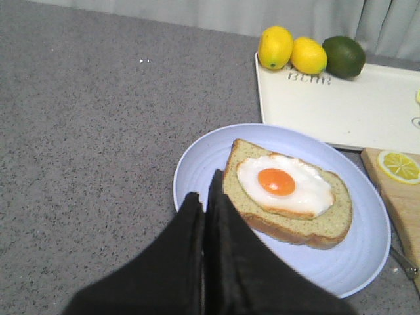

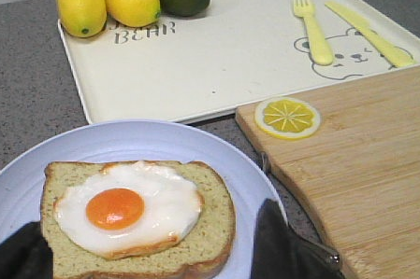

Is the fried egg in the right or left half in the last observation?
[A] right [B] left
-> [B]
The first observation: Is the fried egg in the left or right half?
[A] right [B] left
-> [A]
